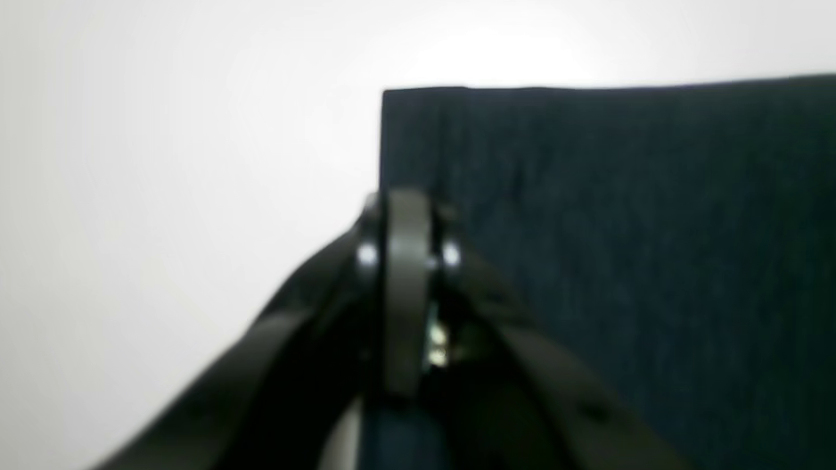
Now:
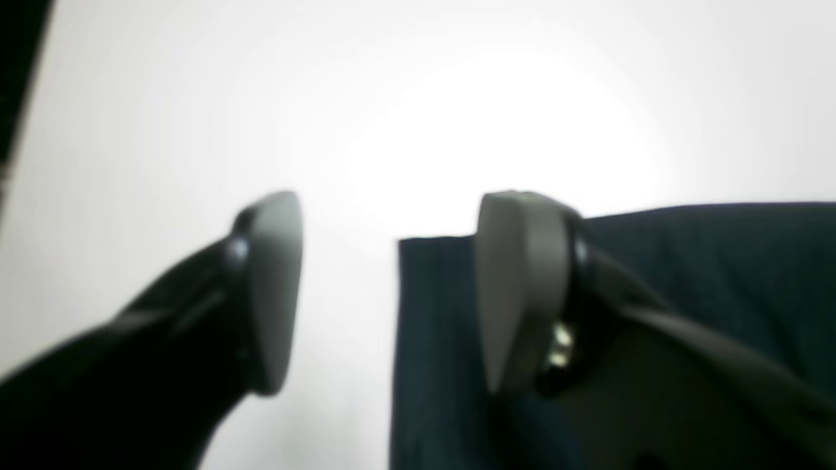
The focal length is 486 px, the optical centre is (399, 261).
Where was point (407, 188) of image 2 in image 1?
[396, 36]
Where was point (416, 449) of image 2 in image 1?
[400, 426]
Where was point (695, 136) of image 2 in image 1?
out of view
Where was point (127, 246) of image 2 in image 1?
out of view
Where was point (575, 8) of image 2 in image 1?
out of view
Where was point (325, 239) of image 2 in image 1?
[269, 111]
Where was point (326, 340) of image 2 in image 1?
[267, 262]
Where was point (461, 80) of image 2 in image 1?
out of view
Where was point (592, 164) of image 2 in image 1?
[682, 5]
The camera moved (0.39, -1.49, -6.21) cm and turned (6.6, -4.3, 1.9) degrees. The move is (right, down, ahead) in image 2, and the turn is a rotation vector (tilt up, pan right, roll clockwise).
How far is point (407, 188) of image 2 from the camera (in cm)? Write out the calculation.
In image 1: (396, 36)
Lens distortion: small
With the camera's turn undone = (396, 36) rotated by (-6.6, 4.3, -1.9) degrees = (426, 100)
Shift in y = 100 - 188 = -88 px
Pixels from centre = 100 - 261 = -161 px
Depth = (focal length × move down - pixels from centre × move ahead) / shift = (486 × (-1.49) - (-161) × (-6.21)) / (-88) = (-724.14 - 999.81) / (-88) = -1723.95 / (-88) = 19.6 cm
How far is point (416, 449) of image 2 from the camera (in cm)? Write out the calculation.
In image 1: (400, 426)
Lens distortion: small
With the camera's turn undone = (400, 426) rotated by (-6.6, 4.3, -1.9) degrees = (444, 491)
Shift in y = 491 - 449 = 42 px
Pixels from centre = 491 - 261 = 230 px
Depth = (focal length × move down - pixels from centre × move ahead) / shift = (486 × (-1.49) - 230 × (-6.21)) / 42 = (-724.14 - (-1428.3)) / 42 = 704.16 / 42 = 16.8 cm
